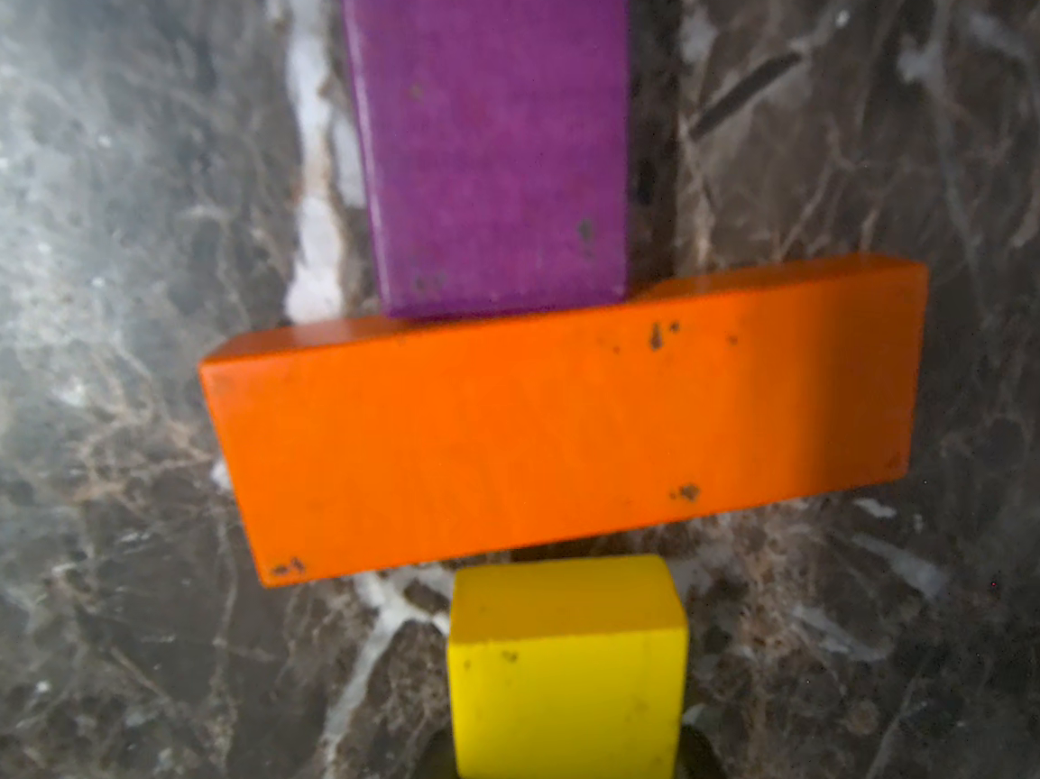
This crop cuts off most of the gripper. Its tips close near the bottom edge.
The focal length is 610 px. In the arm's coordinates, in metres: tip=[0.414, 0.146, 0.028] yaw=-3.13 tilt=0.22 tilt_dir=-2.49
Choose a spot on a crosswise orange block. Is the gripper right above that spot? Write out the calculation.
Crosswise orange block: pixel (562, 417)
Where the gripper would land: (560, 758)
Error right in the image ≈ 0.000 m
Error up in the image ≈ 0.054 m
Image right, in the arm's axes = (cos(yaw), sin(yaw)) = (cos(-3.13), sin(-3.13)) = (-1.000, -0.012)
Image up, in the arm's axes = (-sin(yaw), cos(yaw)) = (0.012, -1.000)
Move = error right · image right + error up · image up = 0.000 · (-1.000, -0.012) + 0.054 · (0.012, -1.000) = (0.001, -0.054) m
Goal = tip + move = (0.414, 0.146) + (0.001, -0.054) = (0.415, 0.092) m
Length of the move = √(0.001² + (-0.054)²) = 0.054 m
Lined up (within 0.02 m)? 0.054 ≥ 0.02, so no
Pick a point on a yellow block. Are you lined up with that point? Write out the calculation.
Yellow block: pixel (566, 679)
Where the gripper would land: (560, 758)
Error right in the image ≈ -0.002 m
Error up in the image ≈ 0.025 m
Image right, in the arm's axes = (cos(yaw), sin(yaw)) = (cos(-3.13), sin(-3.13)) = (-1.000, -0.012)
Image up, in the arm's axes = (-sin(yaw), cos(yaw)) = (0.012, -1.000)
Move = error right · image right + error up · image up = -0.002 · (-1.000, -0.012) + 0.025 · (0.012, -1.000) = (0.002, -0.025) m
Goal = tip + move = (0.414, 0.146) + (0.002, -0.025) = (0.416, 0.121) m
Length of the move = √(0.002² + (-0.025)²) = 0.025 m
Lined up (within 0.02 m)? 0.025 ≥ 0.02, so no
